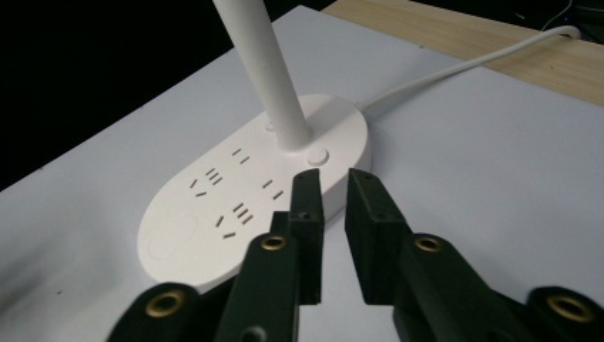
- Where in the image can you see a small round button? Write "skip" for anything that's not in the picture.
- (318, 154)
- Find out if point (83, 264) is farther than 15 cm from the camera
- yep
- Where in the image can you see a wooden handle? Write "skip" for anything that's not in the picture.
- skip
